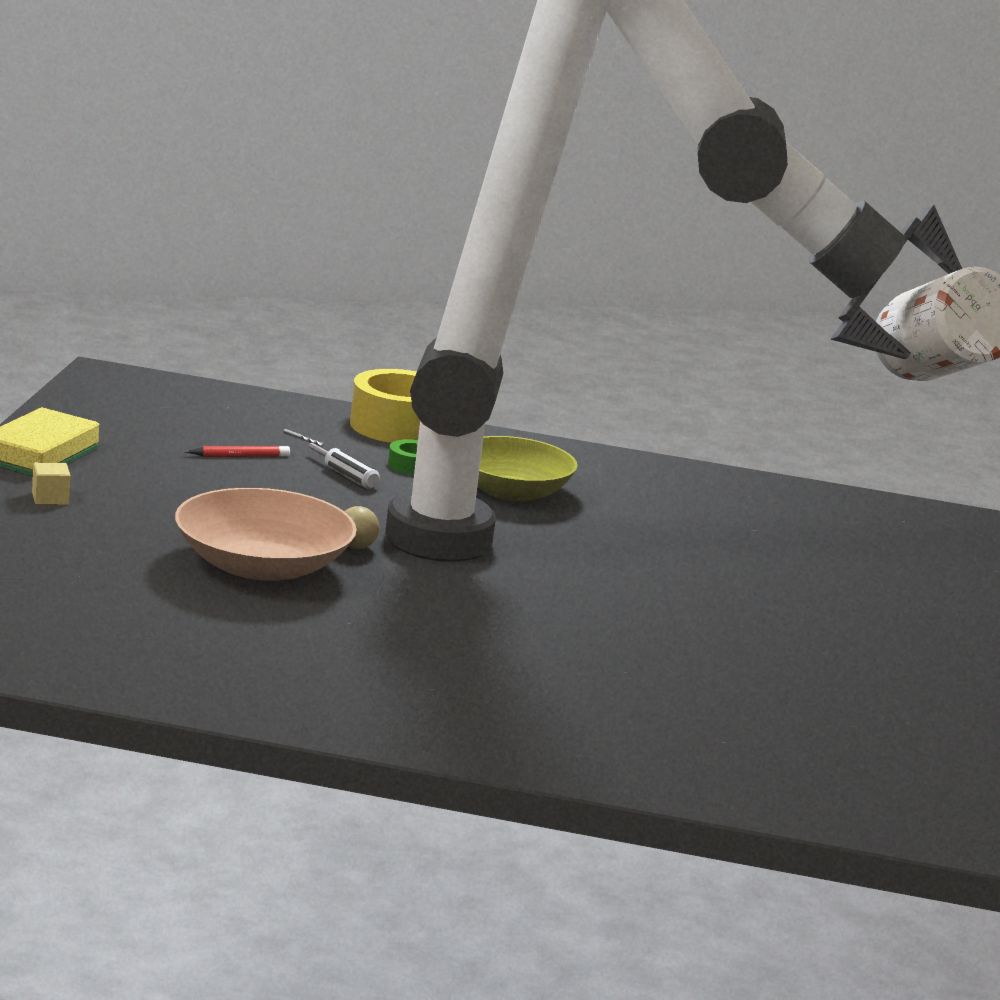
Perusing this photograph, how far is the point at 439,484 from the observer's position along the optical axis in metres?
2.126

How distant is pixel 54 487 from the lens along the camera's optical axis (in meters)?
2.141

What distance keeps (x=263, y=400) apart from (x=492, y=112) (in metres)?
3.138

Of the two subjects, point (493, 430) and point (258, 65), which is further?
point (258, 65)

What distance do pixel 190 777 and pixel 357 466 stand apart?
113.7 centimetres

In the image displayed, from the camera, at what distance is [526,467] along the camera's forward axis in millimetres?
2360

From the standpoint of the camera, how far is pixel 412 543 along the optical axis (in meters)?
2.130

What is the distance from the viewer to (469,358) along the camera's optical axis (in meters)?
2.068

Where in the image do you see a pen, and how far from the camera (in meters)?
(242, 451), 2.318 meters

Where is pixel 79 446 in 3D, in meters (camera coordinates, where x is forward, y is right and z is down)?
(2.260, -0.416, -0.053)

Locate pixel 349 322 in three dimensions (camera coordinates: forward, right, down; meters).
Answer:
(5.411, -0.356, -0.420)

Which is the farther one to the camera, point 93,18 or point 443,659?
point 93,18

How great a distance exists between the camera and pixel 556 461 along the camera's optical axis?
2.349 m

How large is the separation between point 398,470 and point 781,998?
1.012 metres

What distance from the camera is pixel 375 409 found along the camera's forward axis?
2.409m

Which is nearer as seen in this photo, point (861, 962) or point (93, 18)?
point (861, 962)

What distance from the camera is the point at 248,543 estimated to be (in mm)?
2108

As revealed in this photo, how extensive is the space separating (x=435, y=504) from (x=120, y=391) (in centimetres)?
49.5
